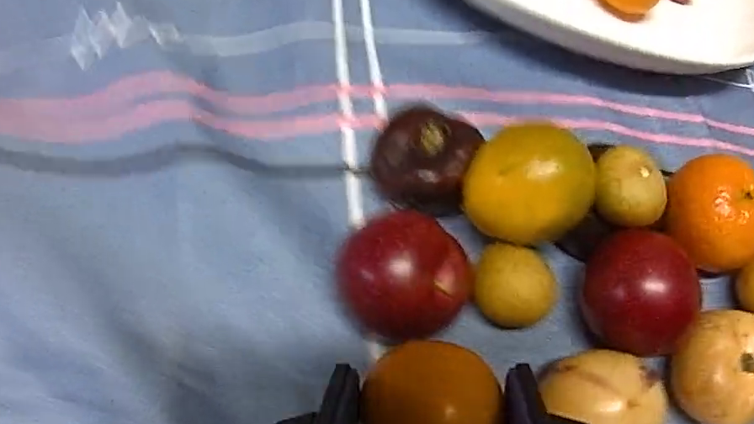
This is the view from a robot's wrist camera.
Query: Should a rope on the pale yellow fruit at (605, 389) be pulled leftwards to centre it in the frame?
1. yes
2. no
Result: 1
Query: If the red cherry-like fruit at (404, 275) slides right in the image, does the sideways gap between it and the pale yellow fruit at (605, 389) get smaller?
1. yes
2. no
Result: 1
